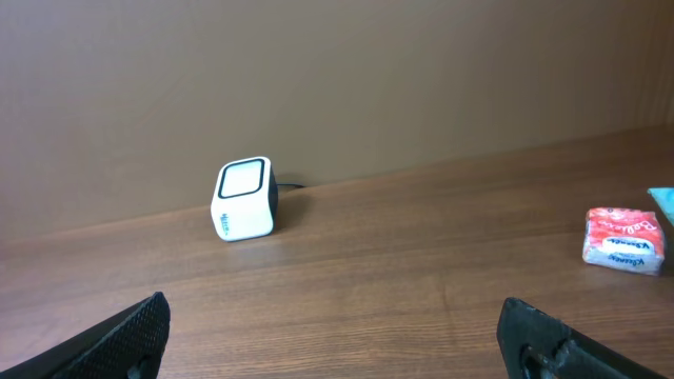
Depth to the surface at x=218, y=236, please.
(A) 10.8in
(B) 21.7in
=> B
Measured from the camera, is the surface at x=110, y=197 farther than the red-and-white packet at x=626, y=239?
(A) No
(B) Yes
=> B
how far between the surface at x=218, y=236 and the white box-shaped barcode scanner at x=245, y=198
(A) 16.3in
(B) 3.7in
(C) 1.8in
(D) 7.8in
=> B
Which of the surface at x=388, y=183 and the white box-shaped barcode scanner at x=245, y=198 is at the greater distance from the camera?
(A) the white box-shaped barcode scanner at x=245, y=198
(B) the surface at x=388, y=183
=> B
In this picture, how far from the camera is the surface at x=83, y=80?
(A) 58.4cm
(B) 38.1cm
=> A
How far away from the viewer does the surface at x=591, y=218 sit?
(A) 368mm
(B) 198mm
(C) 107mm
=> A
